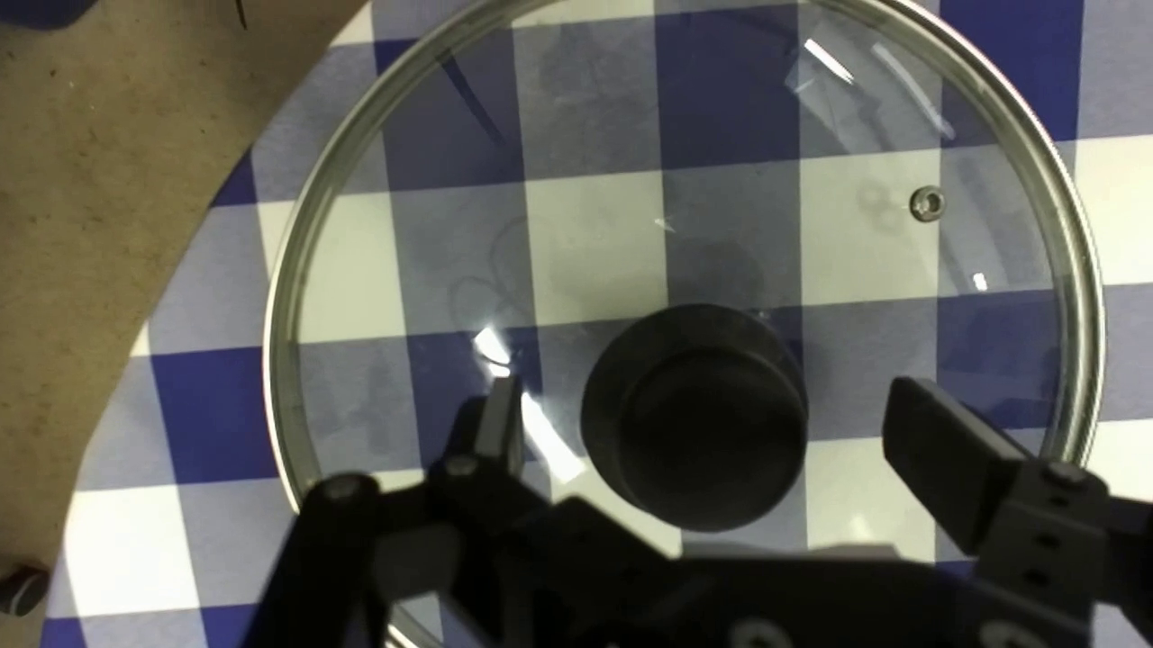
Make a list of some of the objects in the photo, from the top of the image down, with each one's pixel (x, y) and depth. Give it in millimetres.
checkered tablecloth: [628, 159]; 193 mm
glass pot lid: [522, 185]; 195 mm

